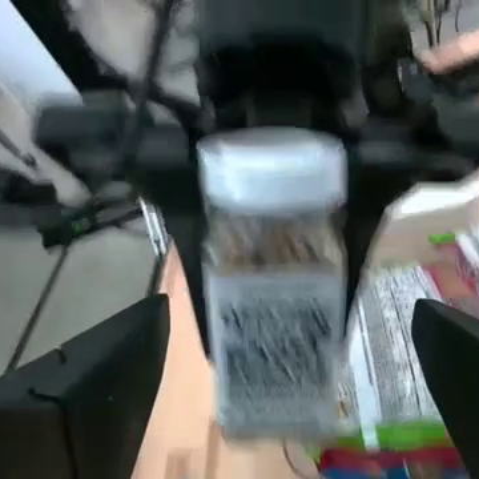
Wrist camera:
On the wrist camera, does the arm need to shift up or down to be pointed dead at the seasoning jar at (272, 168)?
Pointing the TCP at the seasoning jar at (272, 168) means moving it in the image up.
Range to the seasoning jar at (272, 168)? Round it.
Seen from the camera, the seasoning jar at (272, 168) lies at a depth of 11 cm.
